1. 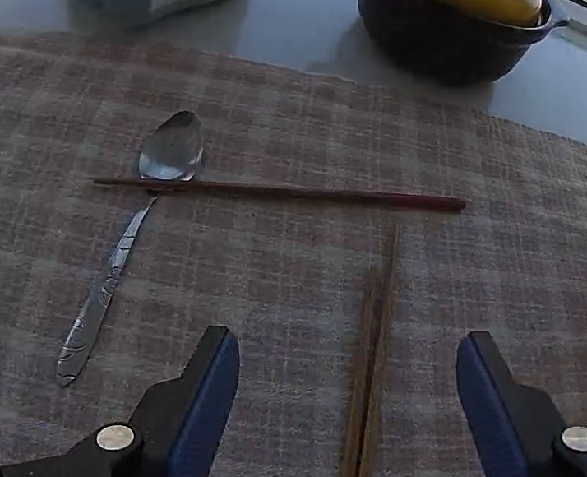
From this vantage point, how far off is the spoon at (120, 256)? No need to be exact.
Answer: It's 24 centimetres away.
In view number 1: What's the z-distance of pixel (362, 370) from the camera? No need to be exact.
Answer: The depth is 24 centimetres.
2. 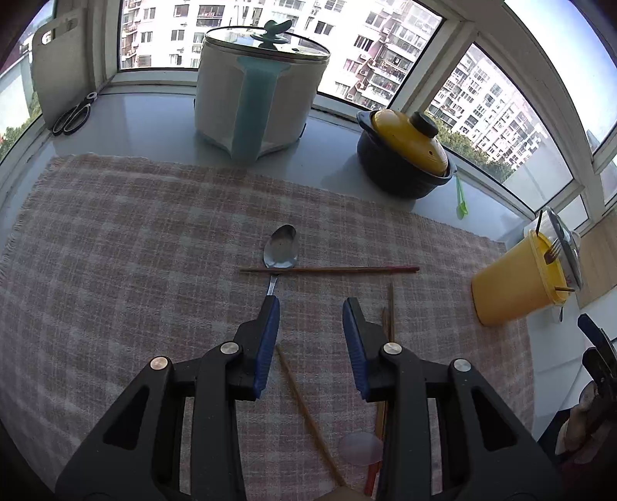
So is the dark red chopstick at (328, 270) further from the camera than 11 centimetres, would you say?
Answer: yes
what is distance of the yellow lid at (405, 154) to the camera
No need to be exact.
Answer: 29 centimetres or so.
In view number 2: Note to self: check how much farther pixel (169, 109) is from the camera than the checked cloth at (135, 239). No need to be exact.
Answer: Looks like 11 centimetres.
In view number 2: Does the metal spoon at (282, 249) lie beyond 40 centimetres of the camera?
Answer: no
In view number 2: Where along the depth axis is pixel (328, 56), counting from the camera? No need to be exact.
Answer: It's roughly 22 centimetres from the lens.
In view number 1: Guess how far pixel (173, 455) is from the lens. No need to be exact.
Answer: It's roughly 8 centimetres from the lens.
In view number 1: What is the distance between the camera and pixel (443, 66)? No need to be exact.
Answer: That's 36 centimetres.
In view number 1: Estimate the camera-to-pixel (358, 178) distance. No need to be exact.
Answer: 30 centimetres from the camera.
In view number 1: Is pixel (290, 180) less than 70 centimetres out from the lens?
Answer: yes
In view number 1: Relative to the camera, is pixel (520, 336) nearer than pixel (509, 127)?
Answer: yes
